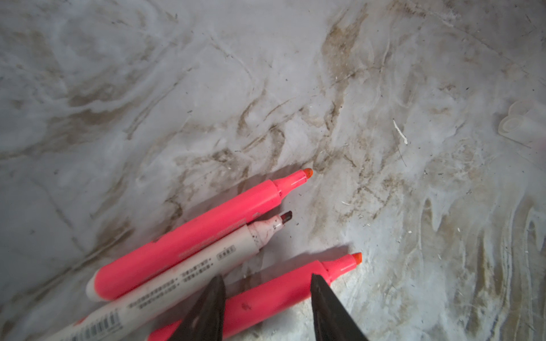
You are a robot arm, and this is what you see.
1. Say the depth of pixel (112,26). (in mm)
Pixel (112,26) sits about 112 mm away.
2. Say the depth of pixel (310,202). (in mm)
Pixel (310,202) sits about 121 mm away.
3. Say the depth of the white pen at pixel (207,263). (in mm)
The white pen at pixel (207,263) sits about 93 mm away.
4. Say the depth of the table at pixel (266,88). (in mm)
The table at pixel (266,88) sits about 124 mm away.
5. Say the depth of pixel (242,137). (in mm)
Pixel (242,137) sits about 118 mm away.
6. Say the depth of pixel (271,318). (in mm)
Pixel (271,318) sits about 109 mm away.
